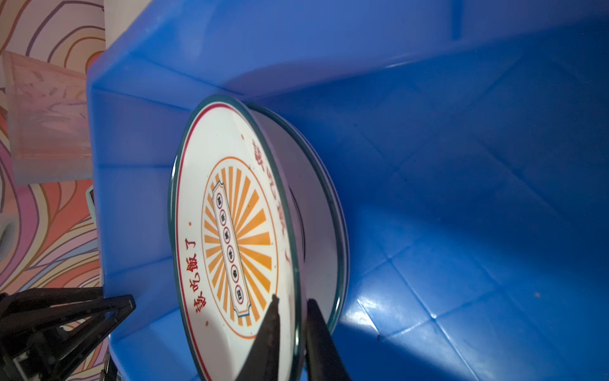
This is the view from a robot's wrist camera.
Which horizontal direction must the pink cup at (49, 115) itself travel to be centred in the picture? Right.
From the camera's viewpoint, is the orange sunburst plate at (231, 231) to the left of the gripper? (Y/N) Y.
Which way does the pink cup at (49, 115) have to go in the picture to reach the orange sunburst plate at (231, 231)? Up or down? Down.
